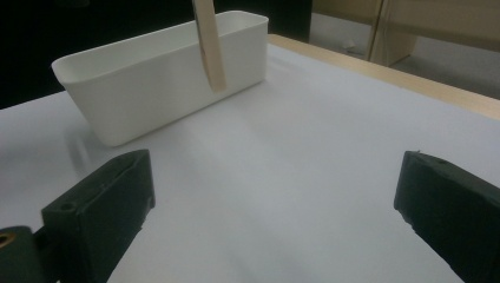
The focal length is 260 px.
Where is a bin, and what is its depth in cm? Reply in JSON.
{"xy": [147, 89], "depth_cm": 30.2}
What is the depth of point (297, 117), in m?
0.343
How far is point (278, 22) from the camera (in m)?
1.227
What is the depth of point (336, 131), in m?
0.314
